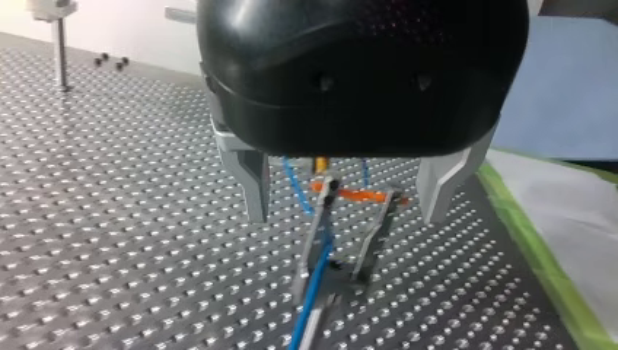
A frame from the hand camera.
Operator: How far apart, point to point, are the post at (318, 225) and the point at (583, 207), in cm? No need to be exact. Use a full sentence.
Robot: The segment joining the post at (318, 225) and the point at (583, 207) has a length of 61 centimeters.
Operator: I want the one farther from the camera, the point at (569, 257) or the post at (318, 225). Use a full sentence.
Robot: Of the point at (569, 257) and the post at (318, 225), the more distant from the viewpoint is the point at (569, 257).
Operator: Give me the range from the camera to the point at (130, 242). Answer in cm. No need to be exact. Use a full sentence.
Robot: The camera is separated from the point at (130, 242) by 35 centimeters.
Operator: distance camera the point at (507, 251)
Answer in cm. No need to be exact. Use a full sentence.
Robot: Seen from the camera, the point at (507, 251) lies at a depth of 48 centimeters.
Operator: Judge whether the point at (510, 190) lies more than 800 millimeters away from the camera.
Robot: no
